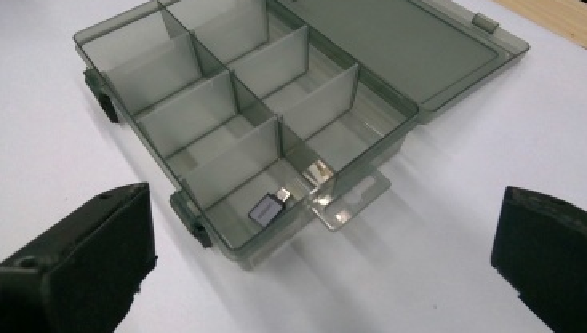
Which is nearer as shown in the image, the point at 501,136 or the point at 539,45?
the point at 501,136

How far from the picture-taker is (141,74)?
9.06 inches

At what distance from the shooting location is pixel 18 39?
0.985 ft

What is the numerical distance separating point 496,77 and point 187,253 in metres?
0.25

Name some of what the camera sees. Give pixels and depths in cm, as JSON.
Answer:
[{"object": "smoky organiser box", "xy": [269, 127], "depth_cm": 19.6}]

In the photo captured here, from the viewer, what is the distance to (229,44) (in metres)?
0.26

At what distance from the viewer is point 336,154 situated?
22.8 cm

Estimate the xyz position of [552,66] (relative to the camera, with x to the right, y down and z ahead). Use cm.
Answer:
(19.7, -7.6, 26.7)

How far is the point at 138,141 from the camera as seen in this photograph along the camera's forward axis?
0.24 meters

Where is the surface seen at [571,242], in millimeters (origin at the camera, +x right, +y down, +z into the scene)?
(54, 15, 68)

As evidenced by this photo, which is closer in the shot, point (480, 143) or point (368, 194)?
point (368, 194)

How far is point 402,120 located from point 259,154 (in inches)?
3.47

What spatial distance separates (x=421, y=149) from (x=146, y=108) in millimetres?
195

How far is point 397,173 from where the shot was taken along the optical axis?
0.22m

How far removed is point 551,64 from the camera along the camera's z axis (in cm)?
26.8

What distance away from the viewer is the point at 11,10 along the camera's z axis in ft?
1.06

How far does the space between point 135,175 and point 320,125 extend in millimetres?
127

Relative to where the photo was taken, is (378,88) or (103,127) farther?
(103,127)
